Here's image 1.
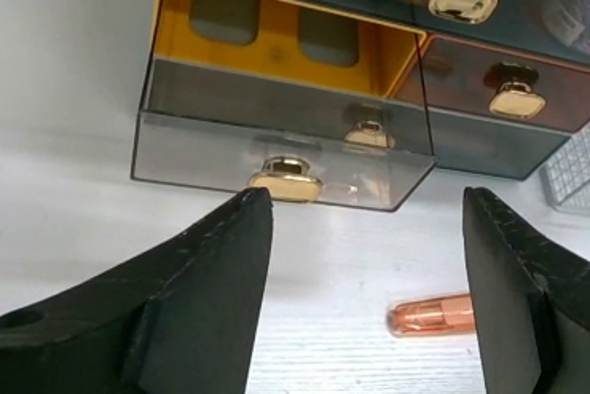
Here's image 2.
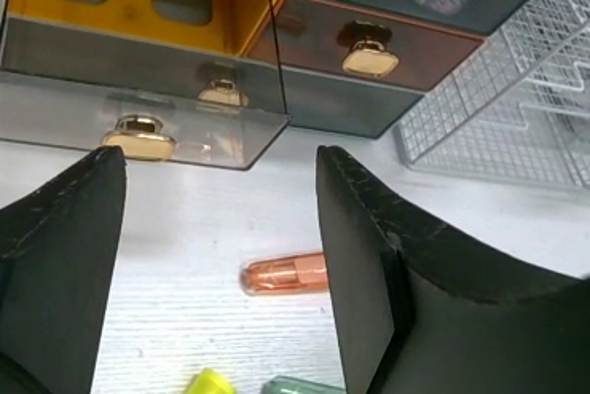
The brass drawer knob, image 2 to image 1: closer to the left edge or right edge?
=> right edge
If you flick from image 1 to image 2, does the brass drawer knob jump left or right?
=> left
